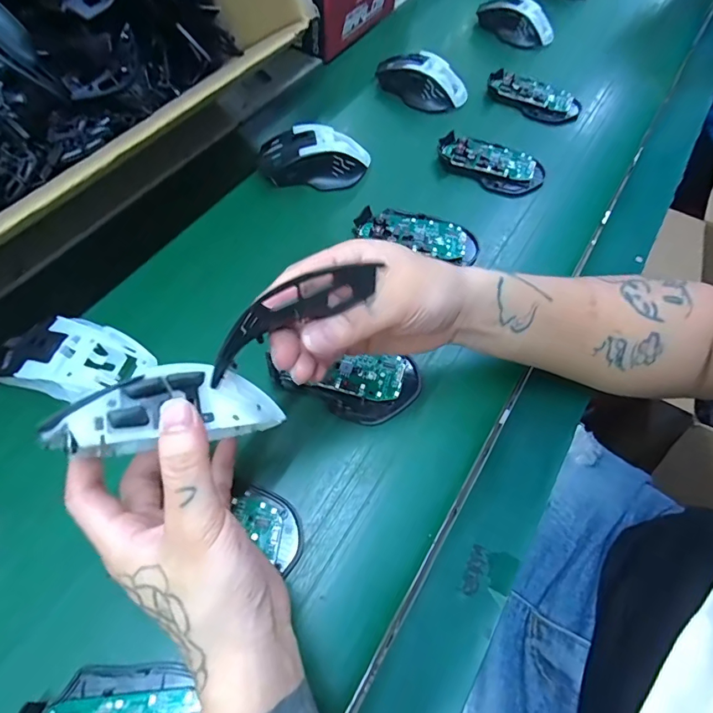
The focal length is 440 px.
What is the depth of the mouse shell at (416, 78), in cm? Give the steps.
Edges: (388, 58), (462, 106)
Physical size ≈ 10.8 cm
Apparent size = √((462 - 388)² + (106 - 58)²) = 88 px
Depth = focal length · physical size / apparent size = 440 · 10.8 / 88 = 54.0 cm
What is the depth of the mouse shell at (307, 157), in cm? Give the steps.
Edges: (259, 151), (370, 162)
Physical size ≈ 11.6 cm
Apparent size = √((370 - 259)² + (162 - 151)²) = 112 px
Depth = focal length · physical size / apparent size = 440 · 11.6 / 112 = 45.6 cm
